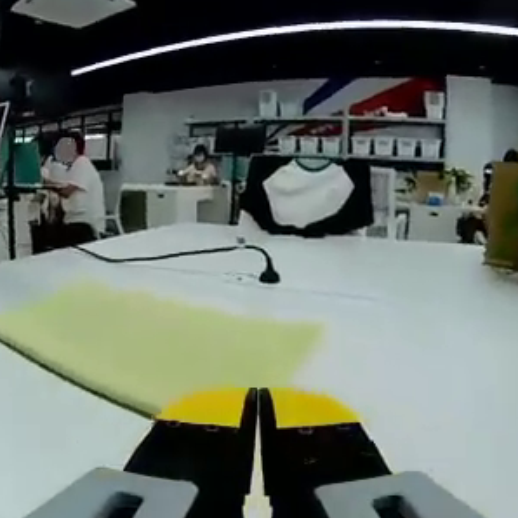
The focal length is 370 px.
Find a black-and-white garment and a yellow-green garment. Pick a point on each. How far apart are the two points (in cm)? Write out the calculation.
Black-and-white garment: at (294, 195), depth ~ 129.2 cm
Yellow-green garment: at (141, 350), depth ~ 36.0 cm
Gap in the image plane ~ 33.5 cm
Depth gap = 129.2 - 36.0 = 93.2 cm
Straight-line distance = sqrt(gap in the image plane**2 + depth gap**2) = sqrt(33.5**2 + 93.2**2) = 99.0 cm
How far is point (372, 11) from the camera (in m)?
3.431
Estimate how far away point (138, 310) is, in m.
0.469
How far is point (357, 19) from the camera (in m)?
3.420
